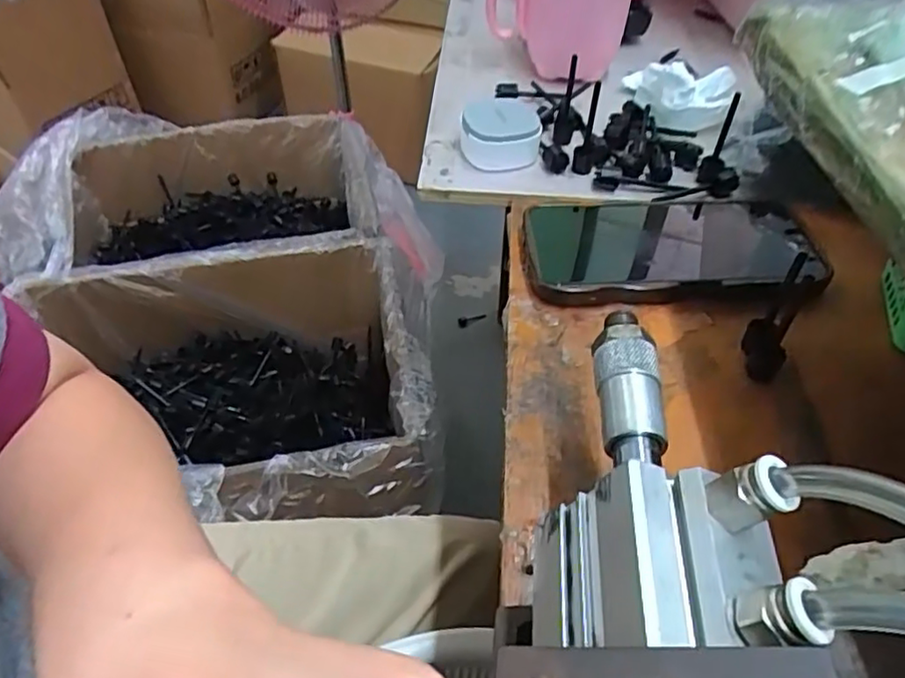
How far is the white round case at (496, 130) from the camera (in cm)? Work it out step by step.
Edges: (460, 134), (541, 134)
Actual size ≈ 5.8 cm
Size in pixels = 541 - 460 = 81 px
Focal length ≈ 630 px
Distance from the camera = focal length · actual size / size in pixels = 630 · 5.8 / 81 = 45.1 cm
